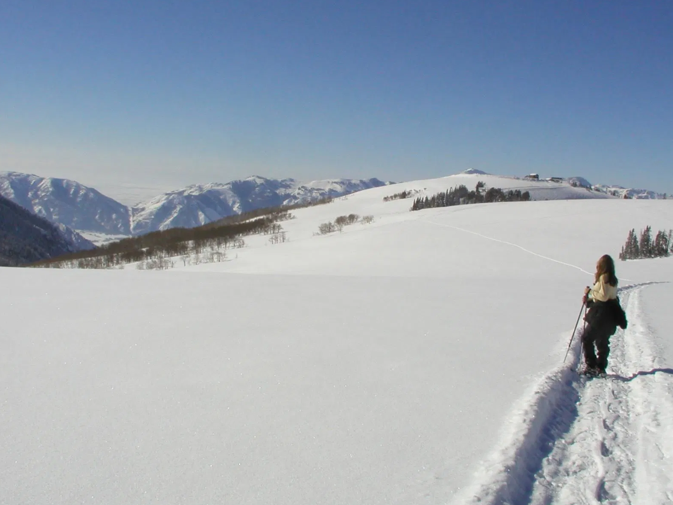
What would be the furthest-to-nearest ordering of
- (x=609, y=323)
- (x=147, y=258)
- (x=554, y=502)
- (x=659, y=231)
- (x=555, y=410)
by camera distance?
(x=147, y=258), (x=659, y=231), (x=609, y=323), (x=555, y=410), (x=554, y=502)

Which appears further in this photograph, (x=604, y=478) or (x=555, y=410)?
(x=555, y=410)

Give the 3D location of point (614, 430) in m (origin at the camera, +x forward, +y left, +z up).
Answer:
(4.91, -2.94, -1.88)

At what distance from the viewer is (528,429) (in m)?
4.55

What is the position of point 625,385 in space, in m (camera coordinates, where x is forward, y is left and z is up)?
(6.25, -3.91, -1.79)

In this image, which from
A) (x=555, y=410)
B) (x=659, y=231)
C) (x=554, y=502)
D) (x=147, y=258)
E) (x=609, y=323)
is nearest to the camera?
(x=554, y=502)

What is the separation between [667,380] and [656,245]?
35.7 m

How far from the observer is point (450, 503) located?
11.0 ft

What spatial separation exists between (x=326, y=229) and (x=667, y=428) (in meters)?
71.6

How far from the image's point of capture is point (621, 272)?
24061 mm

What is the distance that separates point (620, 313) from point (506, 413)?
10.6ft

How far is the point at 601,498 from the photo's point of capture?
3677 mm

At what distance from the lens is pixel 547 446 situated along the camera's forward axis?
4.47 meters

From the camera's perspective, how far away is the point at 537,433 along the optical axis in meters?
4.64

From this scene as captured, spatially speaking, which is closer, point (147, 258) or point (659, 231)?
point (659, 231)

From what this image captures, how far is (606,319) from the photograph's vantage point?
22.1ft

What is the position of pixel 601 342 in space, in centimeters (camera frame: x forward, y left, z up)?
(669, -385, -130)

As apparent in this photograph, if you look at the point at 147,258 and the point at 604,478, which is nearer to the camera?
the point at 604,478

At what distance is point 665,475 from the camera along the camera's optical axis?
13.1 ft

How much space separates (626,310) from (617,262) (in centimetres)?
2369

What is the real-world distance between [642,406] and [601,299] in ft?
5.97

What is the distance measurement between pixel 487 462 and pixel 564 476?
2.27 ft

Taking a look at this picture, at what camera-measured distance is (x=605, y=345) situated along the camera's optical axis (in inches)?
261
